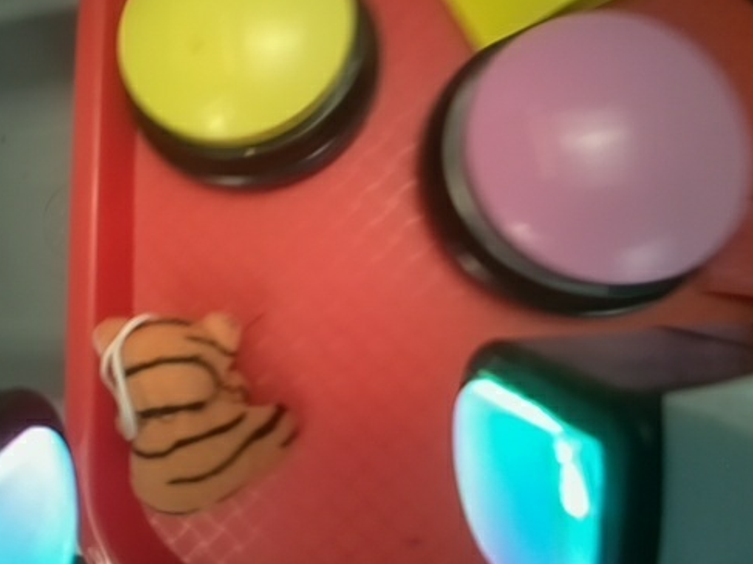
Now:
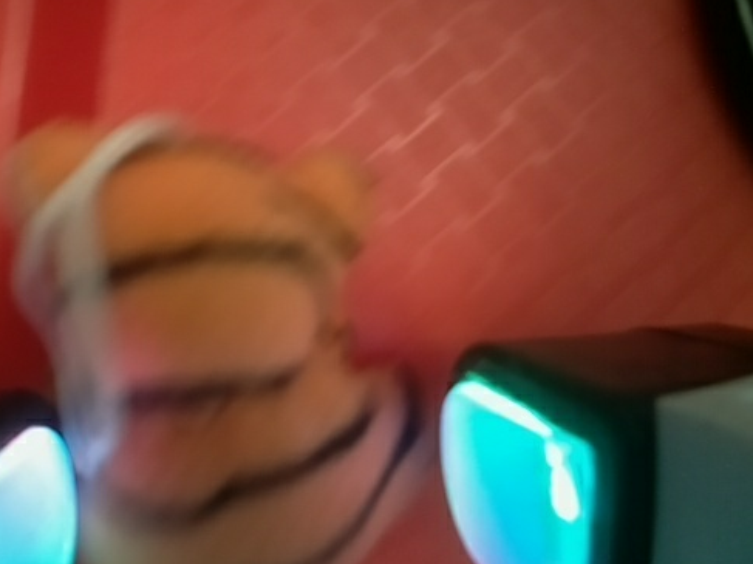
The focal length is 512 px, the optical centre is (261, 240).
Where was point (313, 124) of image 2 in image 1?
[228, 290]
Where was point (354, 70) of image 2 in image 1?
[245, 263]
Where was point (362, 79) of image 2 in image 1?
[249, 267]
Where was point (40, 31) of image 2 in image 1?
[104, 270]
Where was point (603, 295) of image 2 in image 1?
[380, 360]
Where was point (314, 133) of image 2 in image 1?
[230, 295]
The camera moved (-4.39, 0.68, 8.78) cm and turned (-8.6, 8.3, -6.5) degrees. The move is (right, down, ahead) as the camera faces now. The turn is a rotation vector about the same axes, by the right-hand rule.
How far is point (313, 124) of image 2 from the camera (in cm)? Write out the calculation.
Match in image 1: (228, 290)
Lens distortion: small
Corrected for the turn = (228, 290) rotated by (8.6, -8.3, 6.5) degrees = (151, 205)
Shift in x = 151 - 313 = -162 px
Pixels from centre = 151 - 261 = -110 px
Depth = (focal length × move right - pixels from centre × move ahead) / shift = (512 × (-4.39) - (-110) × 8.78) / (-162) = (-2247.68 - (-965.8)) / (-162) = -1281.88 / (-162) = 7.9 cm
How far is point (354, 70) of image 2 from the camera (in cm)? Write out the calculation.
Match in image 1: (245, 263)
Lens distortion: small
Corrected for the turn = (245, 263) rotated by (8.6, -8.3, 6.5) degrees = (172, 179)
Shift in x = 172 - 354 = -182 px
Pixels from centre = 172 - 261 = -89 px
Depth = (focal length × move right - pixels from centre × move ahead) / shift = (512 × (-4.39) - (-89) × 8.78) / (-182) = (-2247.68 - (-781.42)) / (-182) = -1466.26 / (-182) = 8.1 cm
